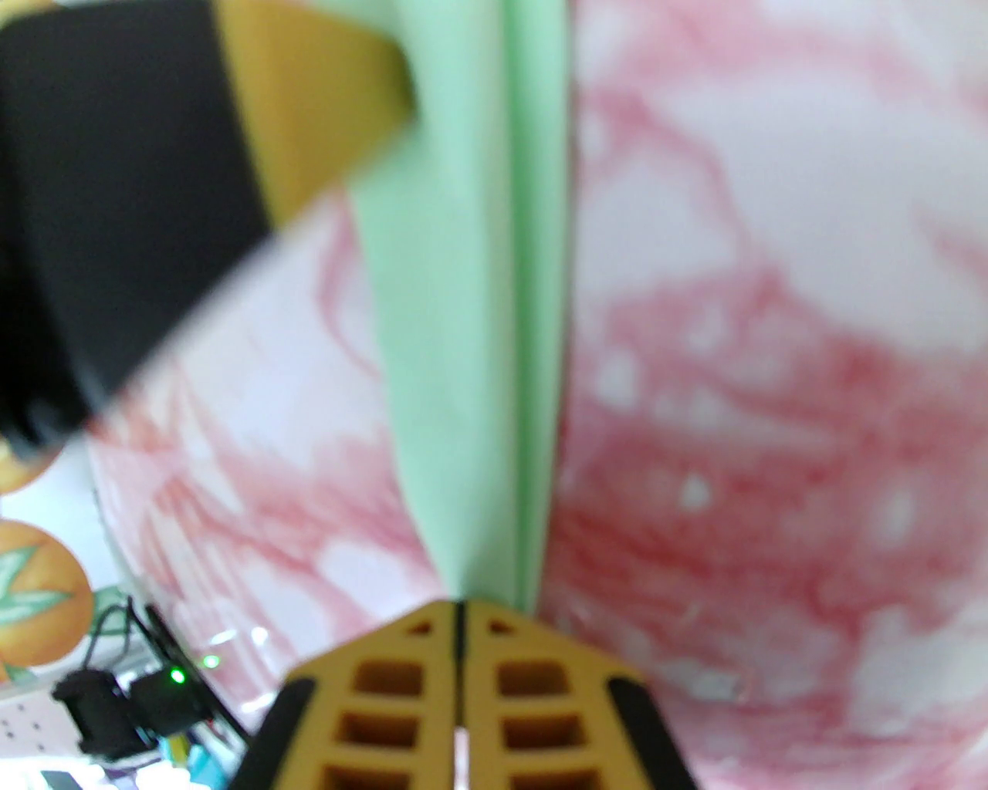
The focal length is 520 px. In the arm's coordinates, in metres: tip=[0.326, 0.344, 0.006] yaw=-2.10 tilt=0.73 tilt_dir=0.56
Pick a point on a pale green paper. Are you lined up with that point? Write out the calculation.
Pale green paper: at (465, 210)
Where the gripper would land if lowered straight down: (494, 619)
Offset right in the image ≈ 0.000 m
Offset up in the image ≈ 0.075 m
Image right, in the arm's axes = (cos(yaw), sin(yaw)) = (cos(-2.10), sin(-2.10)) = (-0.505, -0.863)
Image up, in the arm's axes = (-sin(yaw), cos(yaw)) = (0.863, -0.505)
Move = offset right · image right + offset up · image up = 0.000 · (-0.505, -0.863) + 0.075 · (0.863, -0.505) = (0.065, -0.038) m
Target = tip + move = (0.326, 0.344) + (0.065, -0.038) = (0.391, 0.306) m
Distance to move = √(0.065² + (-0.038)²) = 0.075 m
Lined up (within 0.02 m)? 0.075 ≥ 0.02, so no
